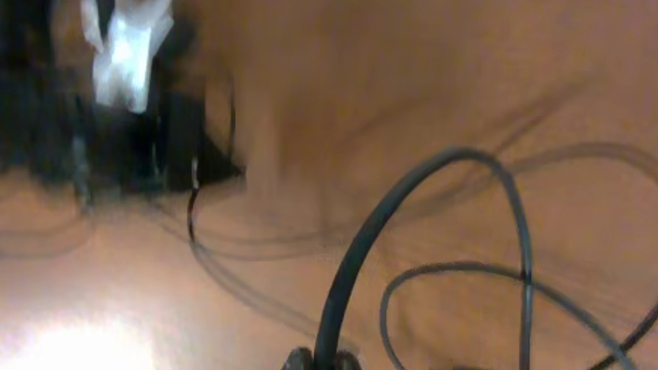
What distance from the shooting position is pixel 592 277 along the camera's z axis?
0.308 m

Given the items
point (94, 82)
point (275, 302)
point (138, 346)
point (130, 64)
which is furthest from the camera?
point (138, 346)

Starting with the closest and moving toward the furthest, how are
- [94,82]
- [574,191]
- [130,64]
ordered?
[94,82]
[130,64]
[574,191]

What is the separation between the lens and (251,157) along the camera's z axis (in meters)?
0.411

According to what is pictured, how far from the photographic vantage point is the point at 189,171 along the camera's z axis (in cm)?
27.8

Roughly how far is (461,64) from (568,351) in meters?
0.209

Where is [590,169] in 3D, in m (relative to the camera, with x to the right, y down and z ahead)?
(0.171, -0.010, 0.319)

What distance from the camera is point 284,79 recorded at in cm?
41.3

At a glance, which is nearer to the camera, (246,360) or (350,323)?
(350,323)

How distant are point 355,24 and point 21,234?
0.387 m

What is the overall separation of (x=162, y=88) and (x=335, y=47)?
162mm

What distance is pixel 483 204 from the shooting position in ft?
1.111

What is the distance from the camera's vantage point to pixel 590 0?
0.339 metres

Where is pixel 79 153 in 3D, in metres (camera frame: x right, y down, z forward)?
(-0.128, -0.016, 0.250)

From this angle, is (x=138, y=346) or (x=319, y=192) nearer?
(x=319, y=192)

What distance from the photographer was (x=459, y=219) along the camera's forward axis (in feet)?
1.123

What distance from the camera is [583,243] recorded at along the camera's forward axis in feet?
1.026

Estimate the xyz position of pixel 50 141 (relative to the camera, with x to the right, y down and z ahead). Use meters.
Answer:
(-0.136, -0.021, 0.239)

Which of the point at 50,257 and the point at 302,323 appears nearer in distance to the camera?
the point at 302,323

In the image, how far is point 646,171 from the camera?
308 mm

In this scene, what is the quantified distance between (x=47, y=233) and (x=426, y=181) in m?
0.370

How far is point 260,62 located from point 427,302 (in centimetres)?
24.2

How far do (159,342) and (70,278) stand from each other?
11.9 centimetres
